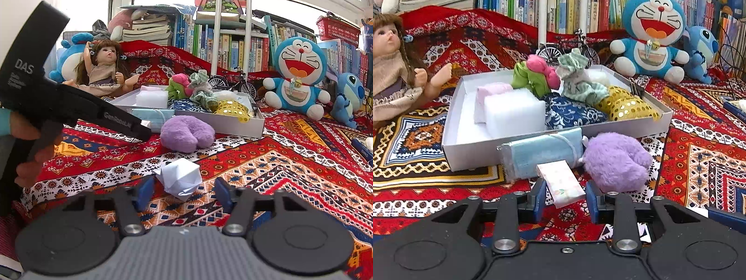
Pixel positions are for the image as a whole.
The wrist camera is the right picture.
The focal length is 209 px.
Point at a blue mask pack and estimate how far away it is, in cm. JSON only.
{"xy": [543, 151], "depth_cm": 20.2}
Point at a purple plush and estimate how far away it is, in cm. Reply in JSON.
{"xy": [615, 163], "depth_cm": 18.5}
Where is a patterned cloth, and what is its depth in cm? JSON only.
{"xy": [722, 158], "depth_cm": 24.0}
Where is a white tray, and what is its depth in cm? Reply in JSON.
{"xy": [457, 151], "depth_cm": 18.7}
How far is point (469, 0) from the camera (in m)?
0.356
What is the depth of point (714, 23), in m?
0.600
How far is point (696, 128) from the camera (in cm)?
30.9
